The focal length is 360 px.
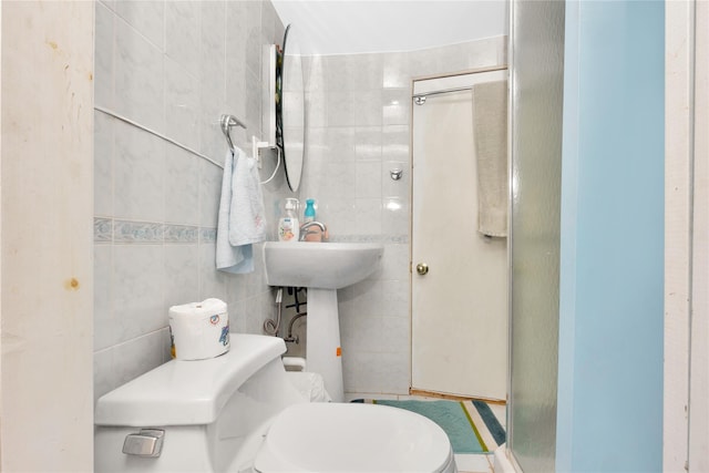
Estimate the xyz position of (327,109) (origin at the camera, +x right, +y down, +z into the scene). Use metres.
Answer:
(-0.16, -0.73, 2.06)

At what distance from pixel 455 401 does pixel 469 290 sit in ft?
1.98

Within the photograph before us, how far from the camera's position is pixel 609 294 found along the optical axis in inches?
23.9

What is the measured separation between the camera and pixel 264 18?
1.61m

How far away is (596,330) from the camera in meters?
0.61

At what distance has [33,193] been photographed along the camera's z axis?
0.41 metres

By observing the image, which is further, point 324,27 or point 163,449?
point 324,27

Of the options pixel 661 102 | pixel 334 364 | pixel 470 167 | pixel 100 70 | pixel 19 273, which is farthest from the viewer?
pixel 470 167

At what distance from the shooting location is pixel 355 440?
2.72 ft

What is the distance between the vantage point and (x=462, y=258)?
1.94 m

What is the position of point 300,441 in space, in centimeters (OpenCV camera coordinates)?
(-12, 46, 80)

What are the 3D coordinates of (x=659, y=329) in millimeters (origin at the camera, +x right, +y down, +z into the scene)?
(513, 157, 601)

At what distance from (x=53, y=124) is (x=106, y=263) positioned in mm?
392

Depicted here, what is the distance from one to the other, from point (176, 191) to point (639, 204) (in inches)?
41.4

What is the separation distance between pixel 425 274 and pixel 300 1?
151cm

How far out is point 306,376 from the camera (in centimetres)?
130

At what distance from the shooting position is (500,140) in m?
1.83

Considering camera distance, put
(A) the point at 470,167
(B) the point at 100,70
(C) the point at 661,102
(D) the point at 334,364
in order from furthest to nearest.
1. (A) the point at 470,167
2. (D) the point at 334,364
3. (B) the point at 100,70
4. (C) the point at 661,102

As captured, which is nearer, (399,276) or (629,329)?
(629,329)

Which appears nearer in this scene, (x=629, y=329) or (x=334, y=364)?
(x=629, y=329)

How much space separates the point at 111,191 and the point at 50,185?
357 mm

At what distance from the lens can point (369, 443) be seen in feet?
2.68

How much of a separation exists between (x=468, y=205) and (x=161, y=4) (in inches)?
61.7
